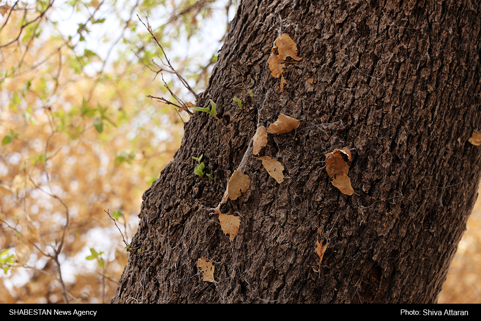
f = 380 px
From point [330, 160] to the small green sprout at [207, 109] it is 16.3cm.
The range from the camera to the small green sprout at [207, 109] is 47.2cm.
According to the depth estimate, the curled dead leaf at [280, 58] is 45.5cm from the camera.
